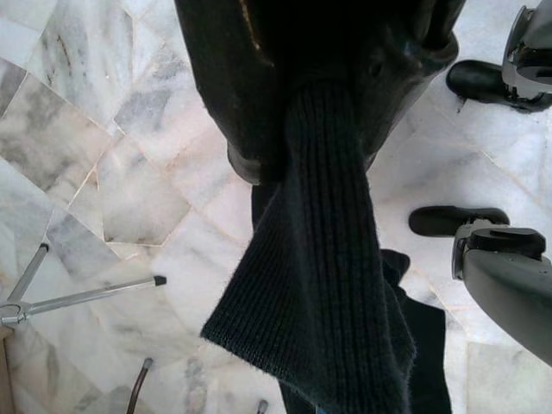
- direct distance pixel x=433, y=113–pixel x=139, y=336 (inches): 37.4
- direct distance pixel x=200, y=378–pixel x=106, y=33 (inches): 36.7
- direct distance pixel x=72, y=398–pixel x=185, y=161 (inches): 36.5
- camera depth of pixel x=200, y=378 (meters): 0.980
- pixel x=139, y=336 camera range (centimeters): 98.8
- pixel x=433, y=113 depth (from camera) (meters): 0.638
